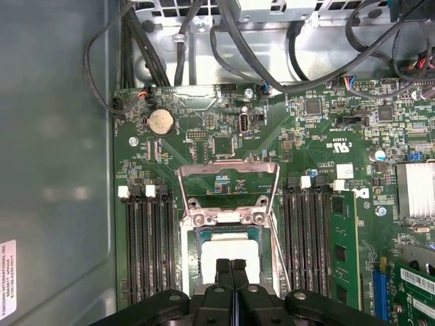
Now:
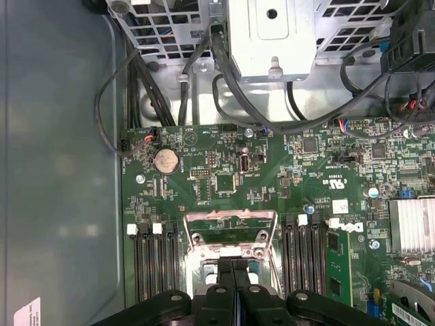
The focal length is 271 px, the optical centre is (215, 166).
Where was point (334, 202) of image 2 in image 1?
[338, 166]
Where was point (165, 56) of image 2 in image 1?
[161, 13]
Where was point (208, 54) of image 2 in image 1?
[205, 11]
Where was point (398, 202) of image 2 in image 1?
[407, 165]
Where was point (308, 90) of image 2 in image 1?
[311, 51]
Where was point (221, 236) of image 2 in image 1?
[218, 201]
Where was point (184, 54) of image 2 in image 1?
[181, 11]
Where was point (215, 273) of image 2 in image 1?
[212, 240]
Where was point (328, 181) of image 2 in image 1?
[332, 145]
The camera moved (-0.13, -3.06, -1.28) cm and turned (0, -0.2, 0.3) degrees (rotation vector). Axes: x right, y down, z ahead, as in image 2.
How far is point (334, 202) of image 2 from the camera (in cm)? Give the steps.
In image 1: (338, 166)
Lens distortion: small
Corrected for the turn = (338, 166) rotated by (0, 0.2, -0.3) degrees = (339, 165)
Parallax in y = 165 - 202 = -37 px
Pixels from centre = 165 - 166 = -1 px
Depth = (focal length × move down - pixels from centre × move ahead) / parallax = (271 × (-3.06) - (-1) × (-1.28)) / (-37) = (-829.26 - 1.28) / (-37) = -830.54 / (-37) = 22.4 cm
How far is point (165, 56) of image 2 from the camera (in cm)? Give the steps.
In image 1: (161, 13)
Lens distortion: small
Corrected for the turn = (161, 13) rotated by (0, 0.2, -0.3) degrees = (161, 13)
Parallax in y = 13 - 56 = -43 px
Pixels from centre = 13 - 166 = -153 px
Depth = (focal length × move down - pixels from centre × move ahead) / parallax = (271 × (-3.06) - (-153) × (-1.28)) / (-43) = (-829.26 - 195.84) / (-43) = -1025.1 / (-43) = 23.8 cm
